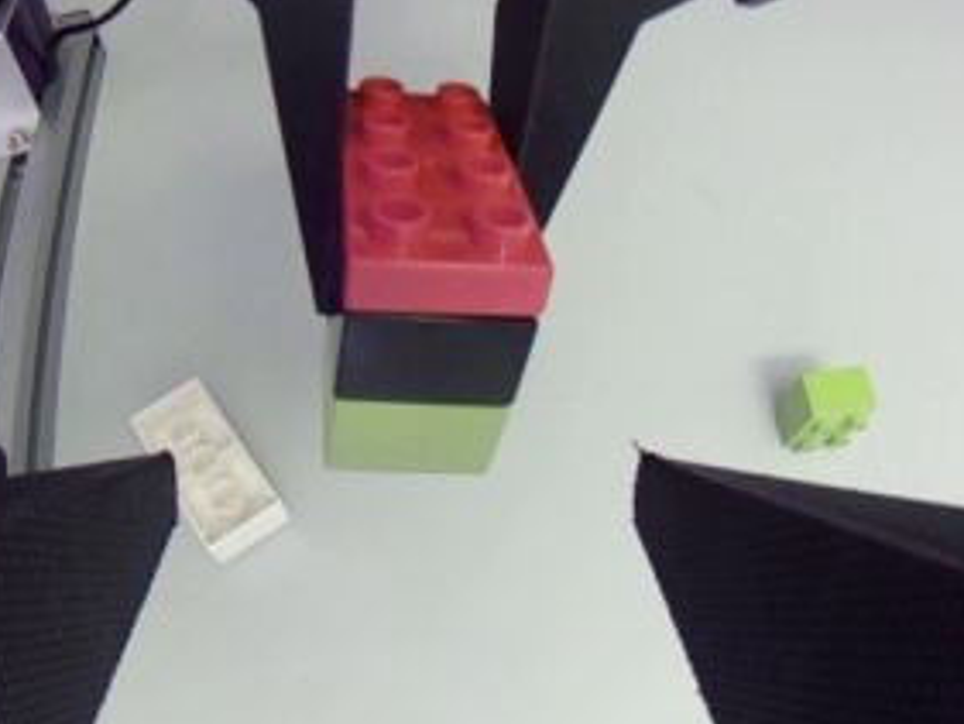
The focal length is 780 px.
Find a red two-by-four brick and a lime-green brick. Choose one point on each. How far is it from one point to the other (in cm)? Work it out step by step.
Red two-by-four brick: pixel (447, 204), depth ~ 12.8 cm
Lime-green brick: pixel (420, 423), depth ~ 13.3 cm
Difference in the image plane ~ 3.7 cm
Depth difference = 13.3 - 12.8 = 0.5 cm
Straight-line distance = sqrt(difference in the image plane**2 + depth difference**2) = sqrt(3.7**2 + 0.5**2) = 3.7 cm
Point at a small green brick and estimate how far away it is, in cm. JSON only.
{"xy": [828, 410], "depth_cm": 26.5}
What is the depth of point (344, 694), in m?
0.24
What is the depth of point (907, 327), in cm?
31.8
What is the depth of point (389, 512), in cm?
28.3
